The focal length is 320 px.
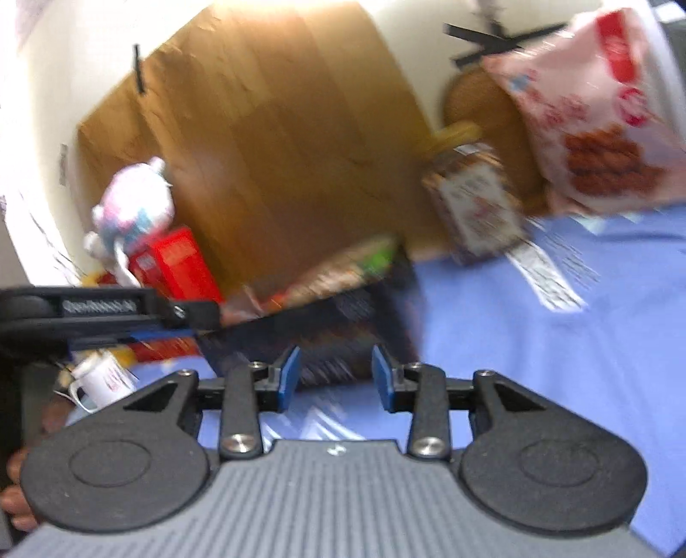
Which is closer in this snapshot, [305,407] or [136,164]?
[305,407]

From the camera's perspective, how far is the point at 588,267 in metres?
0.210

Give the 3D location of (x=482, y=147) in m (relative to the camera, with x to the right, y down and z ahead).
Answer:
(0.161, -0.144, 0.306)

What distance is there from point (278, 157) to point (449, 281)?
29.4 centimetres

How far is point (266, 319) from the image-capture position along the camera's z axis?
0.248 metres

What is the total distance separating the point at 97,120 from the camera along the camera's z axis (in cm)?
46.9

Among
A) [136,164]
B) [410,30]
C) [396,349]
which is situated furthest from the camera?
[136,164]

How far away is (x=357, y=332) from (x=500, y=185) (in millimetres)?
227

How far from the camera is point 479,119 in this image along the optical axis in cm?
35.6

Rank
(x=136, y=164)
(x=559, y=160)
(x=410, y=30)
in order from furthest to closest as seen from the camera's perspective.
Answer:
(x=136, y=164), (x=410, y=30), (x=559, y=160)

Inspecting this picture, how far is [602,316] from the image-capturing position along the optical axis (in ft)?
0.529

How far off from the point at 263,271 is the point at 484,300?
372mm

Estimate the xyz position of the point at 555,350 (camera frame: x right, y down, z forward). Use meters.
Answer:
(0.137, 0.044, 0.162)

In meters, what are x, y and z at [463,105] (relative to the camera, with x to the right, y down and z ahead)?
(0.169, -0.229, 0.357)

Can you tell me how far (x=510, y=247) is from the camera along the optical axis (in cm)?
32.0

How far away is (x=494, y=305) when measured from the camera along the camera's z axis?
247 mm

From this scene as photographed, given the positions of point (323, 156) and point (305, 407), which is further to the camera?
point (323, 156)

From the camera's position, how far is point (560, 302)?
197 millimetres

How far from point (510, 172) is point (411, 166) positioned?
5.47 inches

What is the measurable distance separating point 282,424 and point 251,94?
429 mm

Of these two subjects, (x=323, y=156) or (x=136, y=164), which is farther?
(x=136, y=164)

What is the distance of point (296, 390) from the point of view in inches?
10.64

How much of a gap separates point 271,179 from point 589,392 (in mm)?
459
